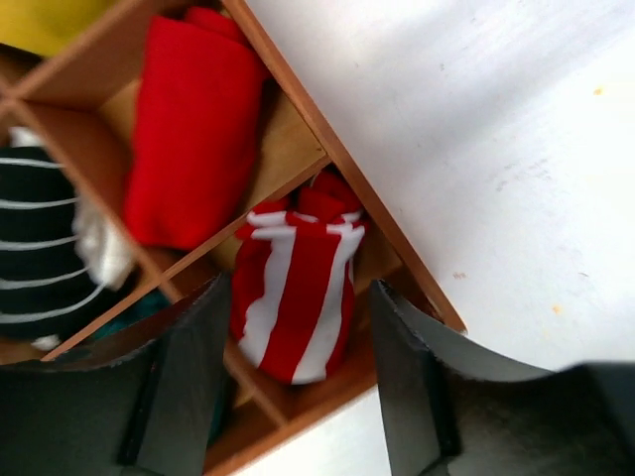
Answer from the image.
Q1. What's the grasp width for the red-and-white striped sock at pixel x=294, y=317? No need to be exact. Answer in a sentence.
A1. I'd estimate 5cm.

